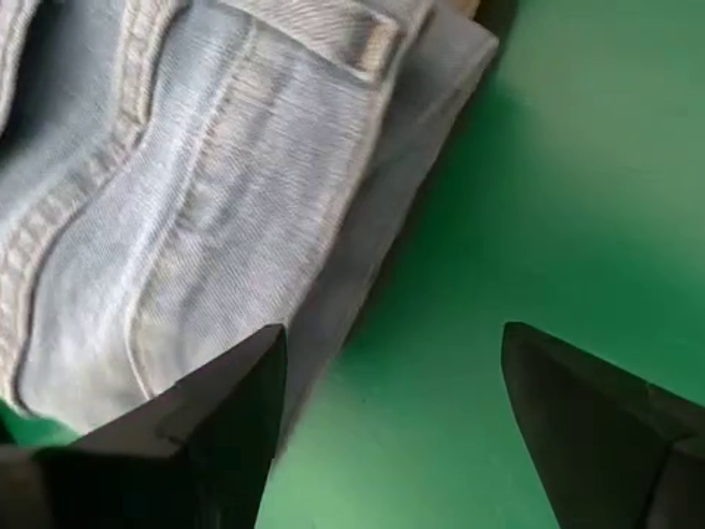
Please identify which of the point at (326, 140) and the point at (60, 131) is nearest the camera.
the point at (326, 140)
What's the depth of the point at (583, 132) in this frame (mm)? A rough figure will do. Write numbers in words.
one hundred seventy-eight millimetres
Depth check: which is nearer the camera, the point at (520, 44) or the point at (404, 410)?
the point at (520, 44)
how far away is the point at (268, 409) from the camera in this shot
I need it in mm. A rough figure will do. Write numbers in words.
eighty-six millimetres
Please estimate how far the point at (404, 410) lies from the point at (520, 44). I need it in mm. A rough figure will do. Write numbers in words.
one hundred sixty-three millimetres
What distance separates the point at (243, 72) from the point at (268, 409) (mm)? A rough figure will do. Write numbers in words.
eighty-eight millimetres
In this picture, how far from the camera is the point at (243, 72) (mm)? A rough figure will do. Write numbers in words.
one hundred twenty-seven millimetres
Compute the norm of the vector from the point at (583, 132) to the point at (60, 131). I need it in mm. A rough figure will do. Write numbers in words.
one hundred seventy-nine millimetres
